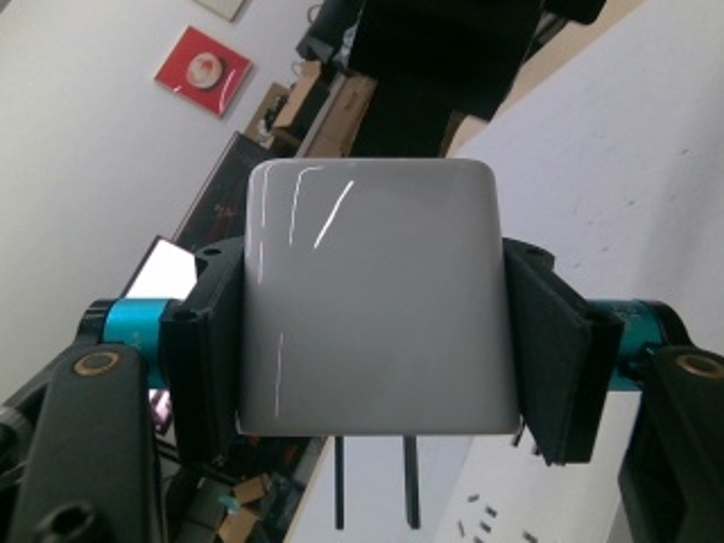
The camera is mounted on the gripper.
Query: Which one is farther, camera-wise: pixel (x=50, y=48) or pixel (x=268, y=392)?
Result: pixel (x=50, y=48)
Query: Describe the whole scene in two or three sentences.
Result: A black gripper with teal-blue parts holds a glossy, pale grey or white block with rounded corners and two thin prongs sticking out below it. Behind it is a tilted view of a room with a white surface on the right and a pale wall on the left, where a red square with a round pale shape stands out. Cardboard boxes and dark equipment are in the background.
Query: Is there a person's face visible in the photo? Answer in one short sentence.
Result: No, there is no person's face in view.
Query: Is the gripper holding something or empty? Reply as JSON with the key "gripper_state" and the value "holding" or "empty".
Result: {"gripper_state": "holding"}
